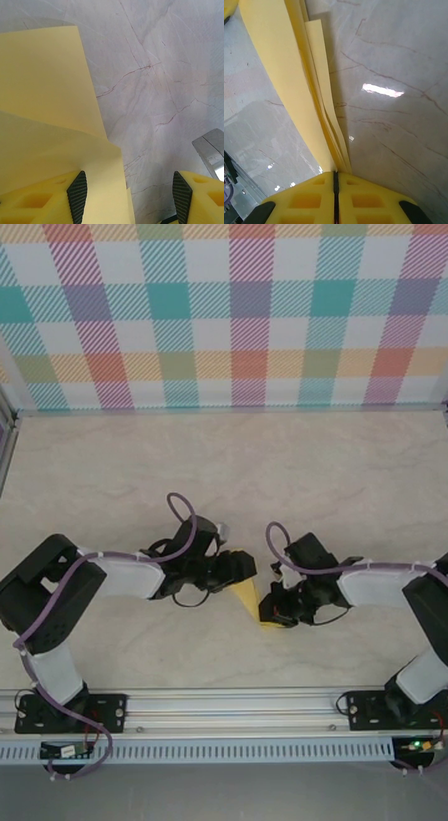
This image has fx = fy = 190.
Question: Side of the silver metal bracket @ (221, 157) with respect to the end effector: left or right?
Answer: Right.

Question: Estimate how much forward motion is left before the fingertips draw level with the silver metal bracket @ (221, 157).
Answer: 2.1 centimetres.

